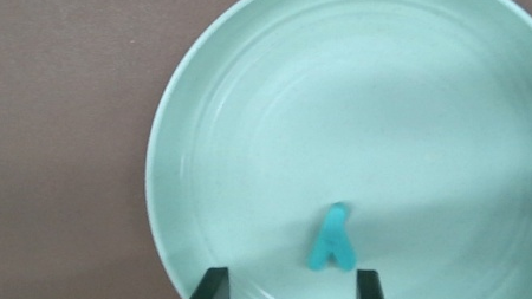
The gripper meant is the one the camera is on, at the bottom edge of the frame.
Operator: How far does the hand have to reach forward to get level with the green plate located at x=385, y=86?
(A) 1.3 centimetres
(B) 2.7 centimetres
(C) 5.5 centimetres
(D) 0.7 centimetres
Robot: C
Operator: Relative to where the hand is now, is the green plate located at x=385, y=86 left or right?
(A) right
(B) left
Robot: A
